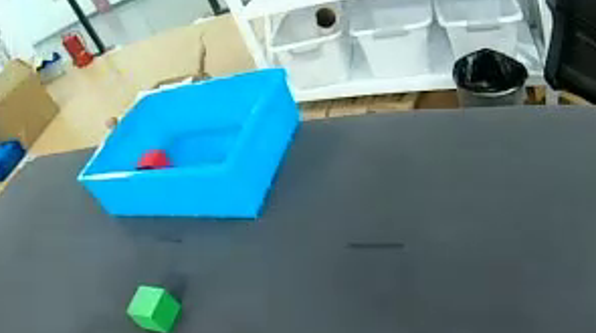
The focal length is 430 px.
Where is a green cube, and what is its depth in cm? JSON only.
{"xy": [154, 309], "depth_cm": 34.7}
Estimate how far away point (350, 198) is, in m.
0.39
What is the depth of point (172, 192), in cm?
42.6
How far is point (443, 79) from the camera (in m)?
1.40
